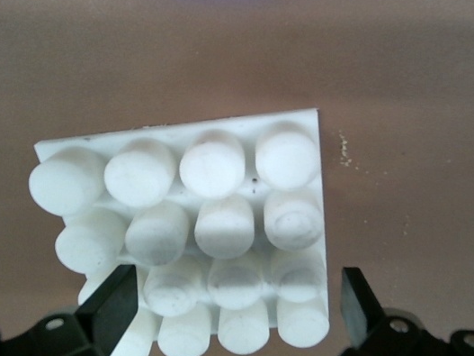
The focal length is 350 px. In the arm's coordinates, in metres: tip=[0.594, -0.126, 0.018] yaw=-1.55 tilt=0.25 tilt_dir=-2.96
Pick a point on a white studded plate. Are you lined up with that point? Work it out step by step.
White studded plate: at (201, 227)
Going straight down, the gripper lands at: (243, 262)
Error right in the picture ≈ -0.019 m
Error up in the picture ≈ 0.022 m
Picture right, in the arm's axes = (cos(yaw), sin(yaw)) = (cos(-1.55), sin(-1.55)) = (0.021, -1.000)
Picture up, in the arm's axes = (-sin(yaw), cos(yaw)) = (1.000, 0.021)
Move = error right × picture right + error up × picture up = -0.019 × (0.021, -1.000) + 0.022 × (1.000, 0.021) = (0.022, 0.019) m
Goal = tip + move = (0.594, -0.126) + (0.022, 0.019) = (0.616, -0.107) m
Distance to move = √(0.022² + 0.019²) = 0.029 m
Lined up (within 0.02 m)? 0.029 ≥ 0.02, so no
